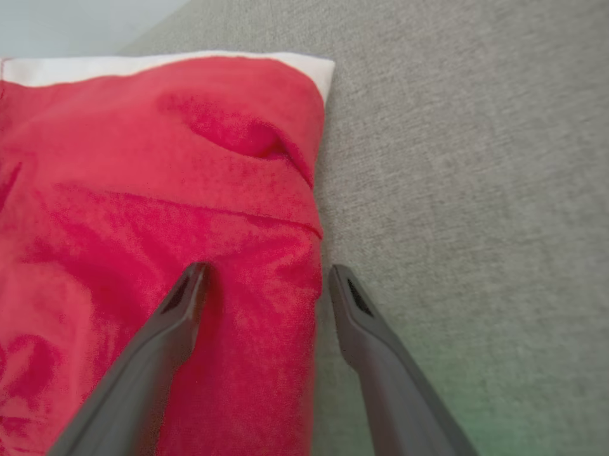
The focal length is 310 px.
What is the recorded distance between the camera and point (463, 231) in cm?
10.2

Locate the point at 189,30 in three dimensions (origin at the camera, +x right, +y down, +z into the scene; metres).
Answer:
(-0.078, -0.135, 0.203)

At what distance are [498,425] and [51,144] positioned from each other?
0.572ft

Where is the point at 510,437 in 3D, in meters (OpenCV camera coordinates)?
(0.054, 0.055, 0.085)

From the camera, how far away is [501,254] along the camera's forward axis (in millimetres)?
97

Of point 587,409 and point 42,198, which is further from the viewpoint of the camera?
point 42,198

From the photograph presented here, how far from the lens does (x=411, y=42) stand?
0.13 meters

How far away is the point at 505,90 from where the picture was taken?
0.11 m

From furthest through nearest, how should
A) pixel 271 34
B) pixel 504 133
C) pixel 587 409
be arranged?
pixel 271 34 → pixel 504 133 → pixel 587 409

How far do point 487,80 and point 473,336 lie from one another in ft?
0.29

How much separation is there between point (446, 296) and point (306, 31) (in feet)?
0.45

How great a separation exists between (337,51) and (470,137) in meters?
0.07

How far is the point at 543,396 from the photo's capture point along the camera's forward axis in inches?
3.35

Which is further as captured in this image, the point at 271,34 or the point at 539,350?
the point at 271,34

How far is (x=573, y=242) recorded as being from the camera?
0.09m

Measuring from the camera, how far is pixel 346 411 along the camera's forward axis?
9.8cm

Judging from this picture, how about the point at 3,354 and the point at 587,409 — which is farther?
the point at 3,354

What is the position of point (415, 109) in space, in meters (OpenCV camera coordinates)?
(0.041, -0.044, 0.120)

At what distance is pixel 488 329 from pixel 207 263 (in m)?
0.09

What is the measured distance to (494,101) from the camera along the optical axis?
11.2 centimetres

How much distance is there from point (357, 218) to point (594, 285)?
6.7 cm

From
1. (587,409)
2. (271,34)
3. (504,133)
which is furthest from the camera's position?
(271,34)

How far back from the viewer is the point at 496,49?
0.12m
